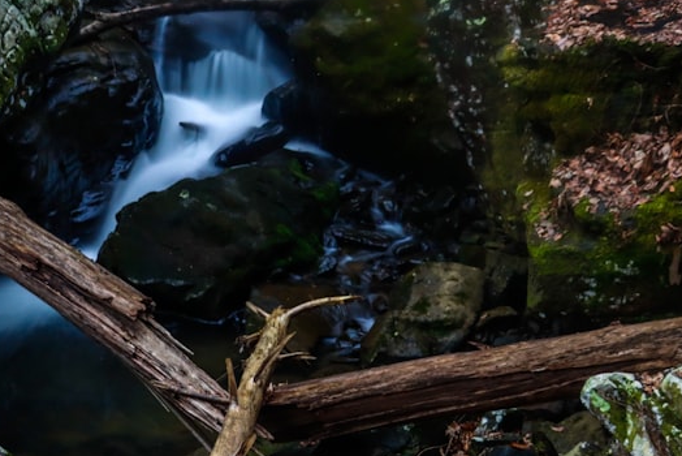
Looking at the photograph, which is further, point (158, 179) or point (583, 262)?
point (158, 179)

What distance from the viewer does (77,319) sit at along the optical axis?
262 inches

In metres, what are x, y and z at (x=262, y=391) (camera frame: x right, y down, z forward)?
(-0.63, 1.31, 6.41)

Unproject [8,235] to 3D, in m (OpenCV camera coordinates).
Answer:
(-2.84, 0.06, 6.84)

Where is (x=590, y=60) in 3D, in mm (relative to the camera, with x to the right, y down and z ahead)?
(2349, -1566, 7988)

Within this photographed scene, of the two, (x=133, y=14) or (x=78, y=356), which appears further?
(x=133, y=14)

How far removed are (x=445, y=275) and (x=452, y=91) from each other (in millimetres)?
2687

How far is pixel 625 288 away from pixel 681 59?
2069 millimetres

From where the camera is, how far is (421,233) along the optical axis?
1159cm

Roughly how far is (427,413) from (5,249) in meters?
3.84

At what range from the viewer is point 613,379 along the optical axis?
6.03m

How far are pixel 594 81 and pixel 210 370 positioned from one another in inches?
202

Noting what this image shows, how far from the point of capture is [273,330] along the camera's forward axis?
6.70m

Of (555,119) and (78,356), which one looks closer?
(555,119)

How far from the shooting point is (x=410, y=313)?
347 inches

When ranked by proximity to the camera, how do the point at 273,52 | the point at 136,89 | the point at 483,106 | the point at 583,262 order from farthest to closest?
1. the point at 273,52
2. the point at 136,89
3. the point at 483,106
4. the point at 583,262

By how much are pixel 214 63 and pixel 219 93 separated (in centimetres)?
52

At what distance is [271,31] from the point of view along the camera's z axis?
14.1m

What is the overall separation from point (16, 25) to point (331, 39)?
175 inches

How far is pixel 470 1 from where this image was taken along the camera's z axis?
10539mm

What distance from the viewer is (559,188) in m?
7.96

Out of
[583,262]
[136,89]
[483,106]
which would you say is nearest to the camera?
[583,262]

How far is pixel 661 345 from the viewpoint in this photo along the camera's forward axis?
6272 millimetres
